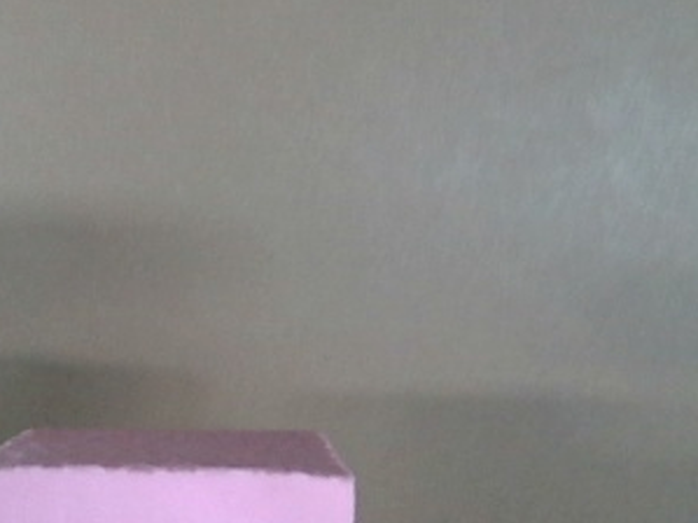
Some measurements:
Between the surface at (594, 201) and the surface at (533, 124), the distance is 0.031 m.
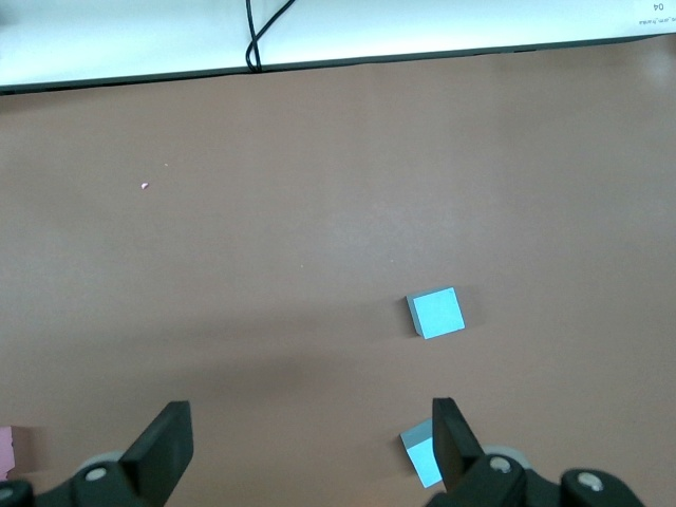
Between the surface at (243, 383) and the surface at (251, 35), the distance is 0.538 m.
